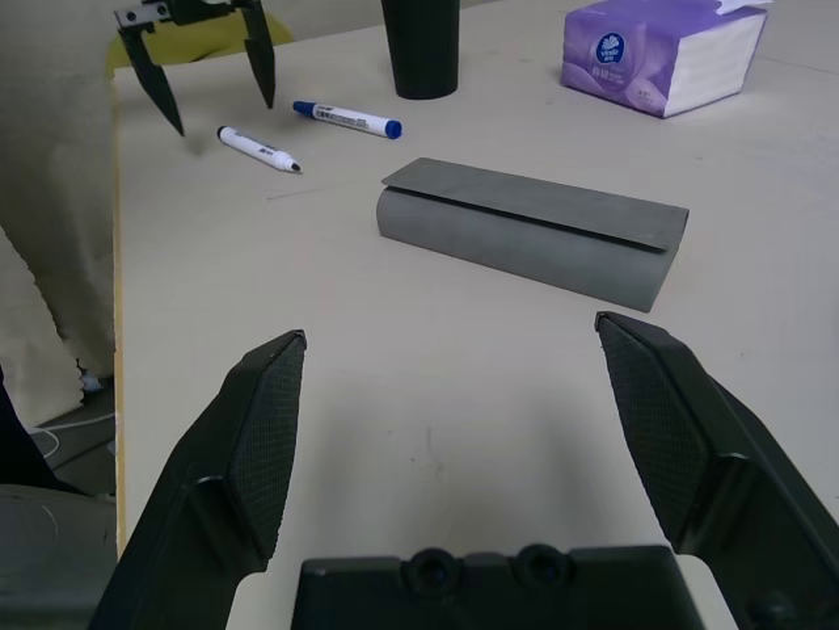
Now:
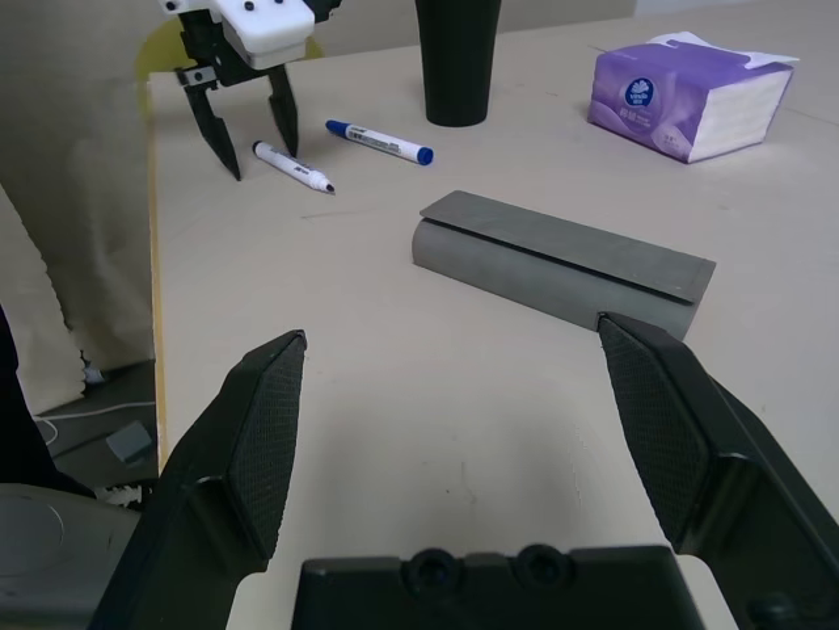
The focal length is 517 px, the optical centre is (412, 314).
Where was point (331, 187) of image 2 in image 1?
[296, 166]
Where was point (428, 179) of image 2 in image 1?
[395, 151]
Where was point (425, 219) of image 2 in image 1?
[388, 188]
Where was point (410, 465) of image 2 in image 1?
[375, 436]
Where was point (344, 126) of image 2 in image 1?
[310, 106]
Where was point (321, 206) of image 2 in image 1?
[288, 186]
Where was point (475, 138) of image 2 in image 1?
[445, 109]
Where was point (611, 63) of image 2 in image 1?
[580, 21]
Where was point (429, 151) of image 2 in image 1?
[397, 124]
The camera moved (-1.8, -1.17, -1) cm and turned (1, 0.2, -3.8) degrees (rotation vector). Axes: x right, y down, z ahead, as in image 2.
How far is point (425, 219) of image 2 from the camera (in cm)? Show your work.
Match in image 1: (388, 188)
Lens distortion: small
Without the rotation = (388, 188) rotated by (-1, -0.2, 3.8) degrees = (394, 196)
Disparity in x = 394 − 425 = -31 px
Pixels from centre = 394 − 412 = -18 px
Depth = (focal length × move right − pixels from centre × move ahead) / disparity = (517 × (-1.8) − (-18) × (-1)) / (-31) = (-930.6 − 18) / (-31) = -948.6 / (-31) = 30.6 cm
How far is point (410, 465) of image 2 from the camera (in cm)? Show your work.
Match in image 1: (375, 436)
Lens distortion: small
Without the rotation = (375, 436) rotated by (-1, -0.2, 3.8) degrees = (365, 443)
Disparity in x = 365 − 410 = -45 px
Pixels from centre = 365 − 412 = -47 px
Depth = (focal length × move right − pixels from centre × move ahead) / disparity = (517 × (-1.8) − (-47) × (-1)) / (-45) = (-930.6 − 47) / (-45) = -977.6 / (-45) = 21.7 cm
